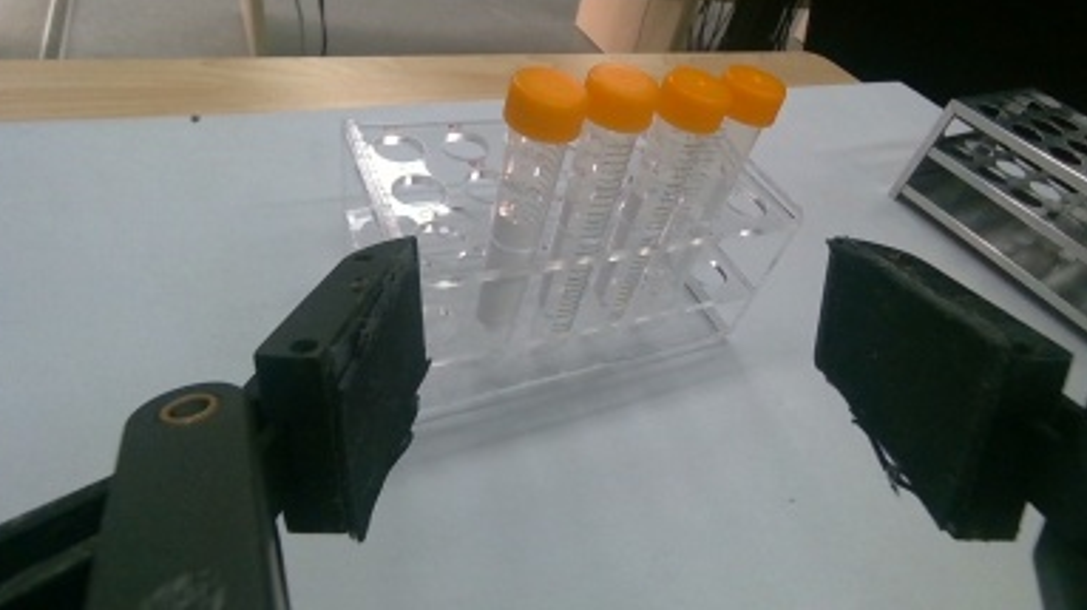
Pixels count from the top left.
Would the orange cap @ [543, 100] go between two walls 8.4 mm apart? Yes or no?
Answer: No.
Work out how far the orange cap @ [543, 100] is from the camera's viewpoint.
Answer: Around 15.3 cm.
